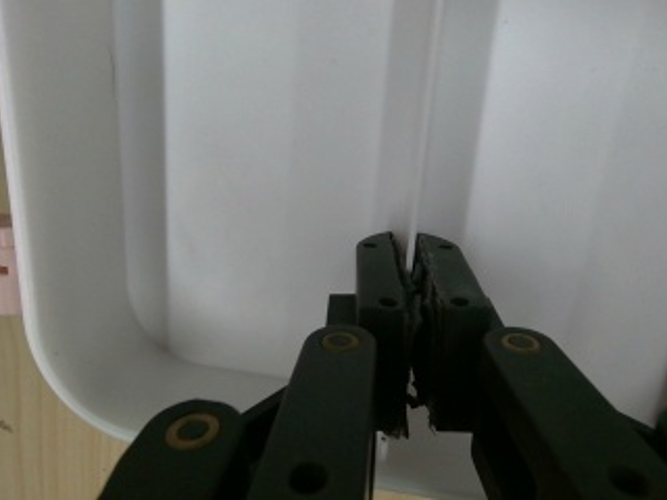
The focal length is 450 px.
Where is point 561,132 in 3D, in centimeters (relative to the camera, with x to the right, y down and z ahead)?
(8.5, -4.4, 16.2)

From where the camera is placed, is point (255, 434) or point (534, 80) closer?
point (255, 434)

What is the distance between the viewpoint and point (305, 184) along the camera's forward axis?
7.17 inches

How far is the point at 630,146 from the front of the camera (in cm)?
15.9

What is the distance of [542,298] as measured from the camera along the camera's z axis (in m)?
0.176

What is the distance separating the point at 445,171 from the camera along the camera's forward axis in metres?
0.170

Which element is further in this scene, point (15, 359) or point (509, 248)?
point (15, 359)

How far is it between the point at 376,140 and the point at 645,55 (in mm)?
101

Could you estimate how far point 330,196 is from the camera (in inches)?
7.15

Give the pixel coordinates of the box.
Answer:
[71,313]

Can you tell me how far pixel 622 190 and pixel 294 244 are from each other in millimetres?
129

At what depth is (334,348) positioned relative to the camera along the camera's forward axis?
7.2 cm

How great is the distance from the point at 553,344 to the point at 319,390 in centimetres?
3.9

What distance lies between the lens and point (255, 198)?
18.6 cm

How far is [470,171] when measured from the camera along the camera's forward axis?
169mm

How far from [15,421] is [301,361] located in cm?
30.9

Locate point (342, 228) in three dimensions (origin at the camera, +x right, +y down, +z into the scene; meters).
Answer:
(0.004, -0.009, 0.183)

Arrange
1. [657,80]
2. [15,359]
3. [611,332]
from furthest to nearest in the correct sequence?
1. [15,359]
2. [611,332]
3. [657,80]
